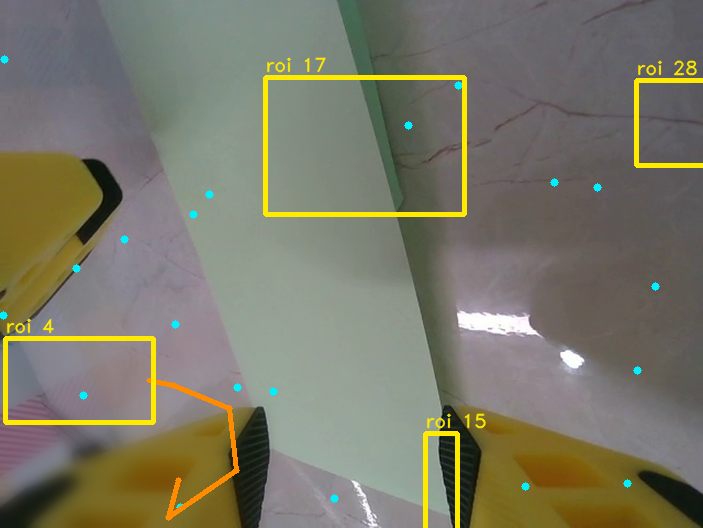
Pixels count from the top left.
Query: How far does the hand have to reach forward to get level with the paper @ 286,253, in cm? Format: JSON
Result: {"answer_cm": 6.5}
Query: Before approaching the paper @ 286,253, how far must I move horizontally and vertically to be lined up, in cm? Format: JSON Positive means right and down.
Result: {"right_cm": -2.2, "down_cm": -1.1}
